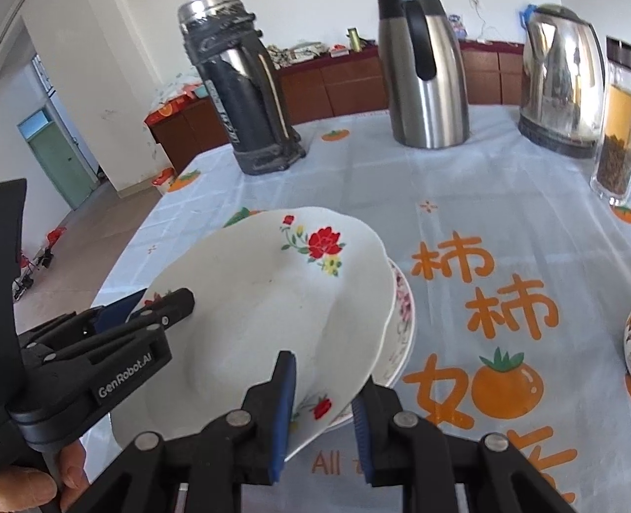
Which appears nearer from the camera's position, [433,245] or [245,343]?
[245,343]

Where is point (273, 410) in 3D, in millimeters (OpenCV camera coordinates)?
(-13, 45, 80)

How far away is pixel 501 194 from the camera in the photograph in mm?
307

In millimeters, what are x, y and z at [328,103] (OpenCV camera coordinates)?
(86, -1094, 1970)

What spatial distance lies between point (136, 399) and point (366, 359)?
0.136m

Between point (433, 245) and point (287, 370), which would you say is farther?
point (433, 245)

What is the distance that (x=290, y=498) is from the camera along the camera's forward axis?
6.14 inches

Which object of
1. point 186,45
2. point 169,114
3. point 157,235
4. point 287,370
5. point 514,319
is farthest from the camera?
point 169,114

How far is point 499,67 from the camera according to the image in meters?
1.449

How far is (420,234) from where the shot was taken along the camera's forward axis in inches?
11.68

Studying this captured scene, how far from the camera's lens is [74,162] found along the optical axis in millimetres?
4257

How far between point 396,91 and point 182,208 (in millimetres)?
415

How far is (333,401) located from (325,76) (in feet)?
7.075

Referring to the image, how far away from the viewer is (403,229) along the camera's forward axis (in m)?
0.309

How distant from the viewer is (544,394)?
0.498 feet

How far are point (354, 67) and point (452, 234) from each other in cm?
191.8

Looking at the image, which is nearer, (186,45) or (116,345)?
(116,345)

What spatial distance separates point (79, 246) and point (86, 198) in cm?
242.0

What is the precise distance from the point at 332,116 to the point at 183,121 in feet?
4.038

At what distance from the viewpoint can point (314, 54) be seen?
1868 mm

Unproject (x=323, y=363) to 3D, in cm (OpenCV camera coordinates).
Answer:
(0.3, 4.8, 13.0)

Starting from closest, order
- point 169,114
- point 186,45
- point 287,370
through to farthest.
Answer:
point 287,370
point 186,45
point 169,114

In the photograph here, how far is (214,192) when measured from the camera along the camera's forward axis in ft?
1.685
